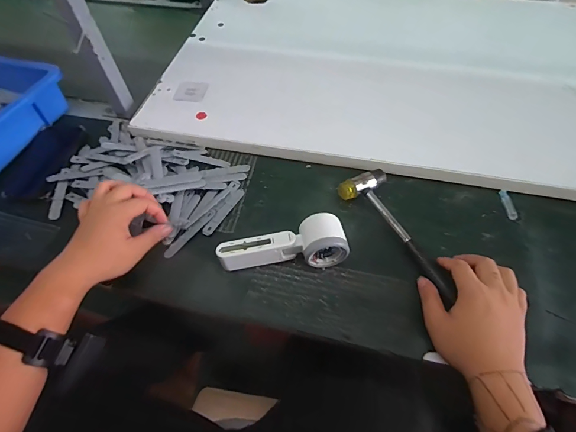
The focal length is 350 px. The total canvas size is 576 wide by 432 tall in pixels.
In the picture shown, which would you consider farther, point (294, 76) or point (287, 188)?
point (294, 76)

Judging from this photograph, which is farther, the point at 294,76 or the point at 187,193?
the point at 294,76

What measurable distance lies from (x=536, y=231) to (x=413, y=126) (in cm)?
31.7

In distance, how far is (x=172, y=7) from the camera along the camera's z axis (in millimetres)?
960

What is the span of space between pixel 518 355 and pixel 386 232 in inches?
8.07

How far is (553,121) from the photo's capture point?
638mm

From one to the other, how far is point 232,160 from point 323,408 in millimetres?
402

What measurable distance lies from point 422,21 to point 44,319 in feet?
3.006

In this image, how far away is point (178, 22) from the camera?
96.7 centimetres

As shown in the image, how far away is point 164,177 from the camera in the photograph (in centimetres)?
53.6

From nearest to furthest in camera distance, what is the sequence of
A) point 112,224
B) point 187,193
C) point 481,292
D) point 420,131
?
point 481,292 → point 112,224 → point 187,193 → point 420,131

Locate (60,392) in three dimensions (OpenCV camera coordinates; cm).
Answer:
(-26.2, 20.2, 39.6)

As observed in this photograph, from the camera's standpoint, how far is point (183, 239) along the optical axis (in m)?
0.499

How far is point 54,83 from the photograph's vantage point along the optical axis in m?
0.632

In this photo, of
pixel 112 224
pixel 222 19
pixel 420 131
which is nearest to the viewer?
pixel 112 224

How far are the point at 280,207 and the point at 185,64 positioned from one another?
0.411 m

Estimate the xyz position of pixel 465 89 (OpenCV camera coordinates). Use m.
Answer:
(0.370, -0.263, 0.718)

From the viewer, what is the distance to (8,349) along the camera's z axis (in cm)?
35.2

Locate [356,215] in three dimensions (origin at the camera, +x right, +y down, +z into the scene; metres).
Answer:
(0.103, 0.000, 0.522)

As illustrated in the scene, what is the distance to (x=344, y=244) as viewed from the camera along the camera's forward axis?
1.465ft

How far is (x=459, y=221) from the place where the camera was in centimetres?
51.2

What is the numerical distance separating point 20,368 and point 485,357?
18.88 inches

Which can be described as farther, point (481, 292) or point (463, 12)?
point (463, 12)
